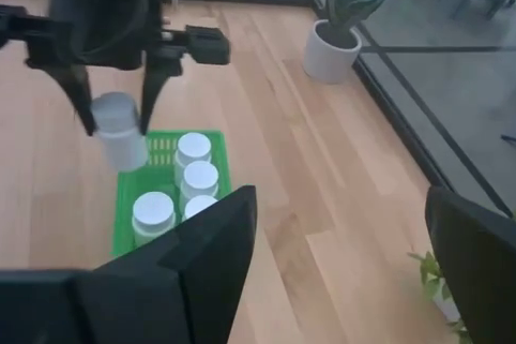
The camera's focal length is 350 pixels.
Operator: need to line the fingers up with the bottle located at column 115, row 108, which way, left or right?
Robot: Left.
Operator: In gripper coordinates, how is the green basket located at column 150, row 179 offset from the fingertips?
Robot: Left 0.203 m / down 0.124 m / forward 0.290 m.
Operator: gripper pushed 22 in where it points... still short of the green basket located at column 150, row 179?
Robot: No.
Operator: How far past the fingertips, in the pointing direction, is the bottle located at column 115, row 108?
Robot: About 0.192 m.
